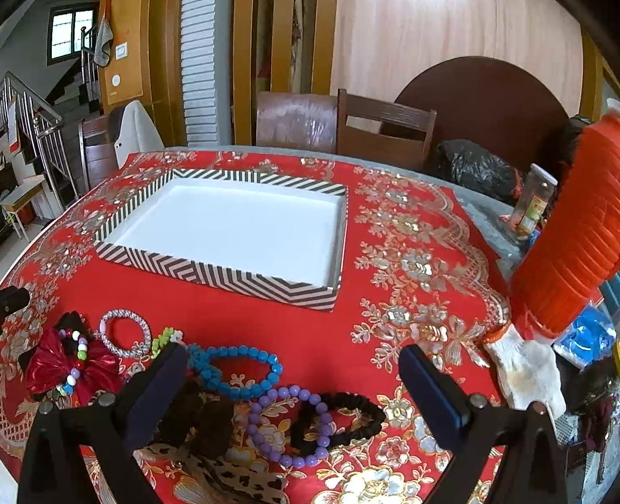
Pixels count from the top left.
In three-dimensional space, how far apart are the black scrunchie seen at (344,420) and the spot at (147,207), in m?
0.420
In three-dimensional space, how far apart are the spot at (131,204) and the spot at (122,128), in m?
0.792
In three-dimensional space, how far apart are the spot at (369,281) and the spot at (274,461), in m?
0.216
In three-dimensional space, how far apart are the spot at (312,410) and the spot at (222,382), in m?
0.075
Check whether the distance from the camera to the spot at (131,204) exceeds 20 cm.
yes
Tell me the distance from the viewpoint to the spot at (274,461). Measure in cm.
13.4
